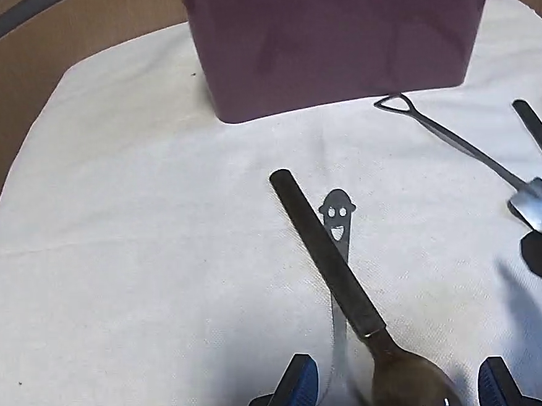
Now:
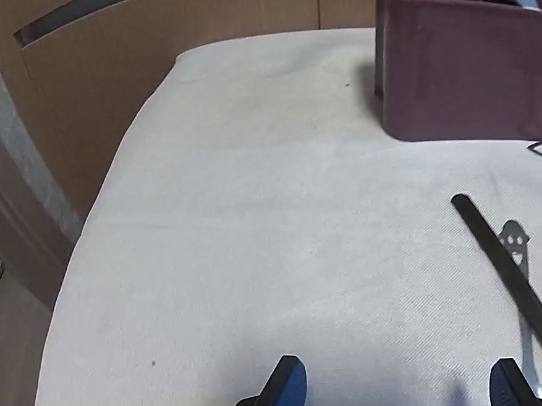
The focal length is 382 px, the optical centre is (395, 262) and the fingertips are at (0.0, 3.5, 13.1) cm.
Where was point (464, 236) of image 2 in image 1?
[278, 217]
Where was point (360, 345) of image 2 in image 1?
[171, 351]
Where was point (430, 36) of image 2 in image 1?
[235, 7]
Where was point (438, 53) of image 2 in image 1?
[250, 22]
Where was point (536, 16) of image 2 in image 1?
out of view
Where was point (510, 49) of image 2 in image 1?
out of view
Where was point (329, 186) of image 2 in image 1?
[158, 186]
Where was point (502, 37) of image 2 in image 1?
out of view
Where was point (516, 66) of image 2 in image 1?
[346, 17]
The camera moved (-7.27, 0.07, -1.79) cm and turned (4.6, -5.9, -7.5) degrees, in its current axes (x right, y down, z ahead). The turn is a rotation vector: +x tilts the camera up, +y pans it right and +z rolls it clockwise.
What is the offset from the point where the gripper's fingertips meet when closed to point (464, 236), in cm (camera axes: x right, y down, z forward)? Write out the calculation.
Same point in image 1: (278, 217)
Lens distortion: small
Corrected for the turn = (278, 217) rotated by (-4.6, 5.9, 7.5) degrees = (325, 237)
Parallax in x = 325 − 464 = -139 px
Pixels from centre = 325 − 395 = -70 px
Depth = (focal length × move right − pixels from centre × move ahead) / parallax = (382 × (-7.27) − (-70) × (-1.79)) / (-139) = (-2777.14 − 125.3) / (-139) = -2902.44 / (-139) = 20.9 cm
Right of the camera = (x − centre x) × depth / focal length = (464 − 395) × 20.9 / 382 = 3.8 cm
Down from the camera = (y − centre y) × depth / focal length = (236 − 262) × 20.9 / 382 = -1.4 cm
Offset = (right, down, depth) − fingertips = (3.8, -1.4, 20.9) − (0.0, 3.5, 13.1) = (3.8, -4.9, 7.8) cm
Would the fingertips close on that exact spot? no
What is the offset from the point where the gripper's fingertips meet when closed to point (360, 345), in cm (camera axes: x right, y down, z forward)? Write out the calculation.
Same point in image 1: (171, 351)
Lens distortion: too large to triangulate
Estimated depth ≈ 16.7 cm
Right of the camera = (x − centre x) × depth / focal length = (360 − 395) × 16.7 / 382 = -1.5 cm
Down from the camera = (y − centre y) × depth / focal length = (345 − 262) × 16.7 / 382 = 3.6 cm
Offset = (right, down, depth) − fingertips = (-1.5, 3.6, 16.7) − (0.0, 3.5, 13.1) = (-1.5, 0.1, 3.6) cm
Would the fingertips close on that exact spot? no
